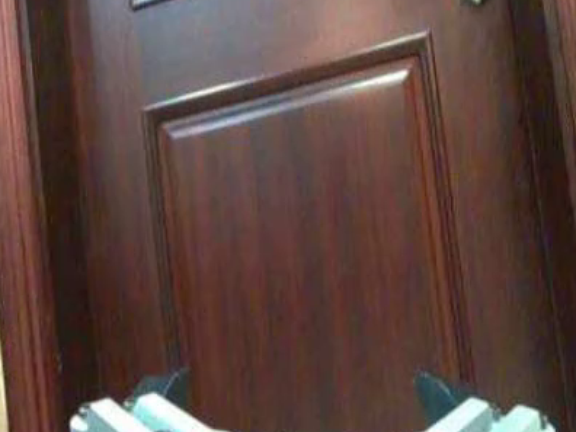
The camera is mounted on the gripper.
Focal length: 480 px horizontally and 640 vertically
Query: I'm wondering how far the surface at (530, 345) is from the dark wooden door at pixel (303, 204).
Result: 35.4 cm
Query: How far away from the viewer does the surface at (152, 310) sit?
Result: 73.3 cm
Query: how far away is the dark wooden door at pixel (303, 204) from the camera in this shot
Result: 71.4 cm
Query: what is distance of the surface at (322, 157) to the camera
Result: 71.3 cm
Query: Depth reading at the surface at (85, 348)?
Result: 70.5 cm
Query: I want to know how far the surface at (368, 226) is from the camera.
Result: 69.9 cm
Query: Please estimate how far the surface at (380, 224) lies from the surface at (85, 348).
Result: 46.7 cm
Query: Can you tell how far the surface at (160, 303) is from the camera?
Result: 73.2 cm
